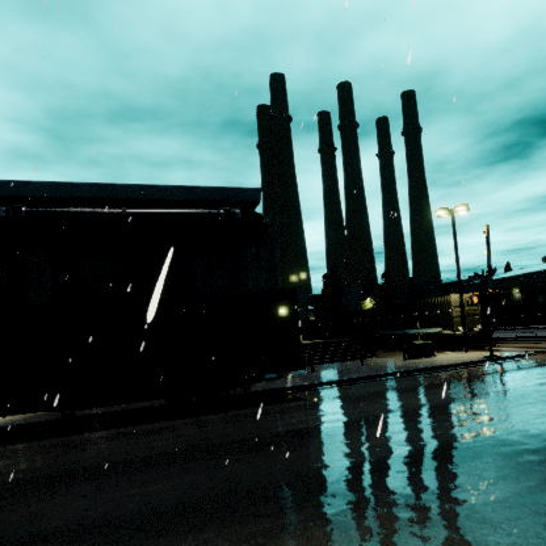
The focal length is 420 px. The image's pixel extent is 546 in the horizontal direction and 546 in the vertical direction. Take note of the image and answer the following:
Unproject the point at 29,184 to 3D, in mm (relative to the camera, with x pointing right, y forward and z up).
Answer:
(-11157, 21241, 3875)

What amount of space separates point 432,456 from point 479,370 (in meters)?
13.6

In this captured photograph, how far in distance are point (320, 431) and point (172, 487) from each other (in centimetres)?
455

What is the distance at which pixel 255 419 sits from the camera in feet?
45.1

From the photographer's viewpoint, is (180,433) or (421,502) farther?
(180,433)

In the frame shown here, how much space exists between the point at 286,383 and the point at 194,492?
42.1 ft

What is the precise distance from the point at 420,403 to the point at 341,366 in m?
13.0

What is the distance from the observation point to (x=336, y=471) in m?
7.82

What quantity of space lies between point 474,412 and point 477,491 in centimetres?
579

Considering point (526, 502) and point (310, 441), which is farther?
point (310, 441)

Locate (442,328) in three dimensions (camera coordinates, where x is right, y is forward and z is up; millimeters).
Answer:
(13023, 30573, -4427)

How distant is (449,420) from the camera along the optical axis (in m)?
10.7

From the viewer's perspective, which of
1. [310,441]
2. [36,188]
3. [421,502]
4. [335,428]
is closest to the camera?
[421,502]

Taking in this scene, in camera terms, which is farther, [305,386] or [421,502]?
[305,386]

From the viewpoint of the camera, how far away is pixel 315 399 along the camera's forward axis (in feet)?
53.6

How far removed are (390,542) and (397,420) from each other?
6.79 m

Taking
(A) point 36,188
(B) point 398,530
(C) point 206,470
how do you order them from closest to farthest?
1. (B) point 398,530
2. (C) point 206,470
3. (A) point 36,188

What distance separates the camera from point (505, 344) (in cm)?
2968

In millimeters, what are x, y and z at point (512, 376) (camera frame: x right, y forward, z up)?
(10477, 17018, -4572)

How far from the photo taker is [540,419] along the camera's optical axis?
985 cm

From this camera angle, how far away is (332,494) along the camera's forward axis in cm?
676

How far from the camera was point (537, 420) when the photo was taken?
384 inches

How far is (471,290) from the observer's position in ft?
233
